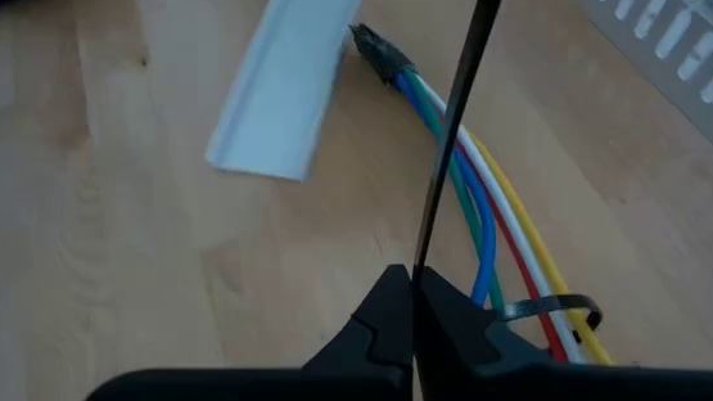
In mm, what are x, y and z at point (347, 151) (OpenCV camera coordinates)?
(-4, -24, 202)

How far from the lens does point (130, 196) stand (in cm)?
21.0

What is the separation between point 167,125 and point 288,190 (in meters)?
0.083

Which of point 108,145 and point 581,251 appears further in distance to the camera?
point 108,145

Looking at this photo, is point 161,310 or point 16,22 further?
point 16,22

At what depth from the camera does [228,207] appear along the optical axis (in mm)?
199

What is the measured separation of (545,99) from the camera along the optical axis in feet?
0.652

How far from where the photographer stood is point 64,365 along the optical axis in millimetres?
176

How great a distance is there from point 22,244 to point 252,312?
128mm

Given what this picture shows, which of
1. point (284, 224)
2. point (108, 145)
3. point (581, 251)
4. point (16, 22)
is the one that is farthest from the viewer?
point (16, 22)

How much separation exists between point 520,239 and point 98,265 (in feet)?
0.620

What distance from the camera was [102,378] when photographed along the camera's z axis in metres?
0.171

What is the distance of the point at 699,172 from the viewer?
172 mm

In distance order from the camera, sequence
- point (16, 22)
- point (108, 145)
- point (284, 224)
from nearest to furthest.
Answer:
point (284, 224) → point (108, 145) → point (16, 22)

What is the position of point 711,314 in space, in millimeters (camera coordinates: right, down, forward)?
(130, 42, 148)

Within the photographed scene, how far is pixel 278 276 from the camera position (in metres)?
0.180

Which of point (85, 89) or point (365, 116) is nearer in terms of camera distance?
point (365, 116)

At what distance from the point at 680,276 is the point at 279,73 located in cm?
20.7

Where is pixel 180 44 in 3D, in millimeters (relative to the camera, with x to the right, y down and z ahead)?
(-105, -93, 251)

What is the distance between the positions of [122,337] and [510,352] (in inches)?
6.85

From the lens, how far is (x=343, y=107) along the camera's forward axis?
21.4 centimetres

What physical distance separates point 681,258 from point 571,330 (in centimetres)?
5.5

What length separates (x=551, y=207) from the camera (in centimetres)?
17.5
